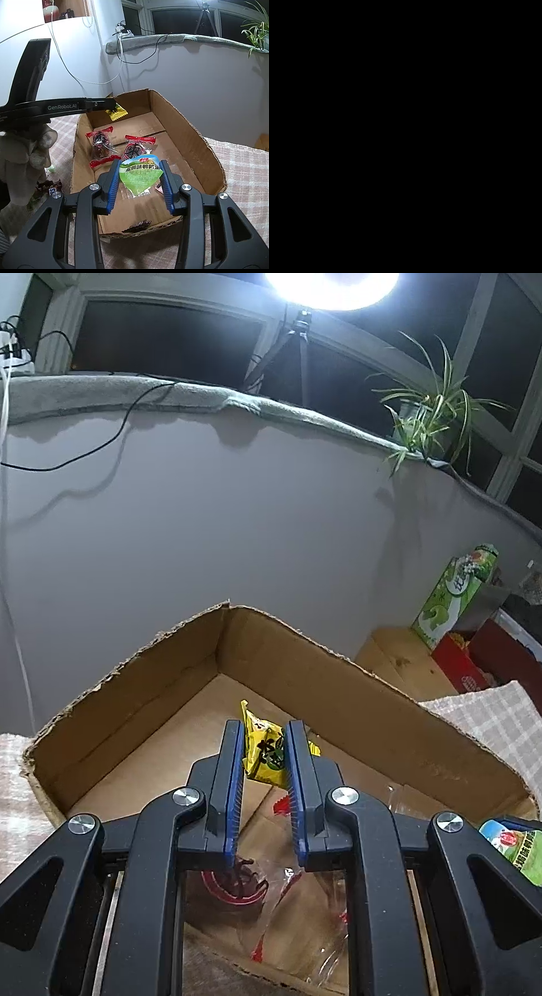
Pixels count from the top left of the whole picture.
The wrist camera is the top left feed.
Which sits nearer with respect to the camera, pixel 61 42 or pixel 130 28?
pixel 61 42

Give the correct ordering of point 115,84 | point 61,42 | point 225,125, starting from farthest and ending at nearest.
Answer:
point 115,84
point 225,125
point 61,42

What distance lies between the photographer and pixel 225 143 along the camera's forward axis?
0.207m

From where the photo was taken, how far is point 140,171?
0.099 meters

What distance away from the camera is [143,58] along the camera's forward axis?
0.554m

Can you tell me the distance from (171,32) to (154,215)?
1.438 m

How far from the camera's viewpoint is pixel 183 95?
584mm

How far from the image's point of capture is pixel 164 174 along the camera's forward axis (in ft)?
0.308

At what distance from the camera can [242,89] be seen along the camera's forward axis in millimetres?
397

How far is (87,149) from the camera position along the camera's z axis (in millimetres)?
226

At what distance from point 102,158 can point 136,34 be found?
125.0 cm

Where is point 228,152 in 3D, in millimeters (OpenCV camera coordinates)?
(176, 36, 190)

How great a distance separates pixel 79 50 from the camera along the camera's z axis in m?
0.485

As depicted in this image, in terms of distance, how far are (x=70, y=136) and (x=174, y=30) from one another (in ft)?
4.386

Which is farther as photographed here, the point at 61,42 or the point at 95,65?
the point at 95,65

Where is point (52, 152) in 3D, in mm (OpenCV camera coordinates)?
(-211, 46, 278)

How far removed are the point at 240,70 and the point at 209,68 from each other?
0.506ft

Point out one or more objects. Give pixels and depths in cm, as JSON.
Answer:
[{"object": "yellow packet", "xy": [118, 112], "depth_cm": 19.8}, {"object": "green packet", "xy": [139, 176], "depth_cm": 9.4}, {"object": "cardboard box", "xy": [200, 145], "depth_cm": 15.5}]
